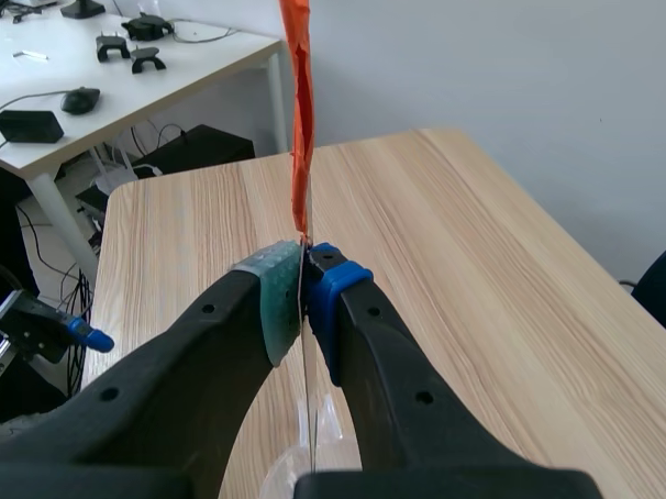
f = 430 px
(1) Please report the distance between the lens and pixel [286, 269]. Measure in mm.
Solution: Roughly 113 mm from the viewpoint.
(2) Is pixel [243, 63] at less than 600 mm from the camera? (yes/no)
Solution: no
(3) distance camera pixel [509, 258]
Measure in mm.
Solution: About 540 mm from the camera.
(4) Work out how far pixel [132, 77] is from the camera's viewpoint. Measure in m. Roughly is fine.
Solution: Looks like 0.99 m.
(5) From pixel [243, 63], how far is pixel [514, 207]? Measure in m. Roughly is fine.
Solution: Best guess: 0.78 m.
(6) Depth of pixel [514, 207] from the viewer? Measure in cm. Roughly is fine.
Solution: It's about 61 cm away.
